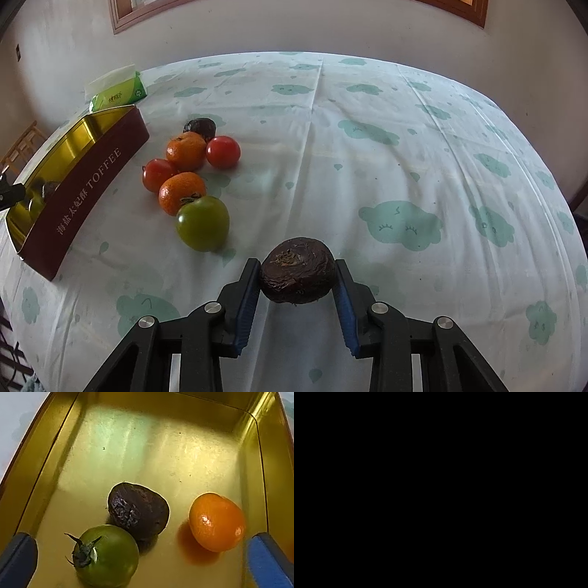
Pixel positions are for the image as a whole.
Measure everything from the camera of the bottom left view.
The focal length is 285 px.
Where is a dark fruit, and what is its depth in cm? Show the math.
Pixel: (138, 505)
Endpoints: (113, 487), (160, 532)
Size in pixels = √((160 − 113)² + (532 − 487)²) = 65 px
Real size ≈ 4.0 cm
Depth = focal length × real size ÷ size in pixels = 285 × 4.0 ÷ 65 = 17.5 cm
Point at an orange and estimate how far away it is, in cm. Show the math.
Pixel: (216, 521)
Endpoints: (199, 545), (232, 501)
Size in pixels = √((232 − 199)² + (545 − 501)²) = 55 px
Real size ≈ 3.4 cm
Depth = focal length × real size ÷ size in pixels = 285 × 3.4 ÷ 55 = 17.6 cm
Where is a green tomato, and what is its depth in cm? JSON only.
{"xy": [108, 555], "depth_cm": 14.2}
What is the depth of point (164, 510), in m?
0.173
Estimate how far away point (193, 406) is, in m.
0.269
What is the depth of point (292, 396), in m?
0.321
